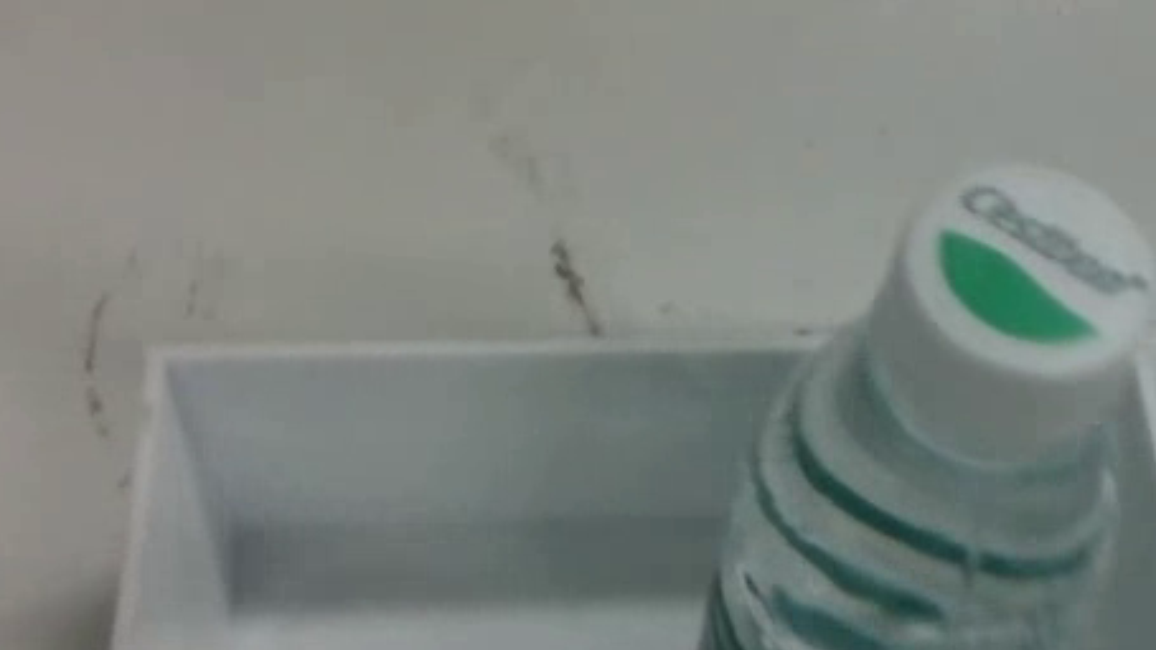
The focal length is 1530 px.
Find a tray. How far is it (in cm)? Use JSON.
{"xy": [410, 557], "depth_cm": 36.0}
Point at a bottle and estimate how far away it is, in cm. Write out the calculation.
Location: (918, 539)
Edge pixels: (757, 444), (1100, 564)
Apparent size = √((1100 - 757)² + (564 - 444)²) = 363 px
Actual size ≈ 5.9 cm
Depth = focal length · actual size / apparent size = 1530 · 5.9 / 363 = 24.9 cm
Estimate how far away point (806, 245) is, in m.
0.417
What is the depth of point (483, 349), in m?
0.311
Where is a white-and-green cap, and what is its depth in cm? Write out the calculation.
Location: (1009, 316)
Edge pixels: (951, 453), (1072, 179)
Apparent size = √((1072 - 951)² + (453 - 179)²) = 300 px
Actual size ≈ 4.1 cm
Depth = focal length · actual size / apparent size = 1530 · 4.1 / 300 = 20.9 cm
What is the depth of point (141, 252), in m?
0.393
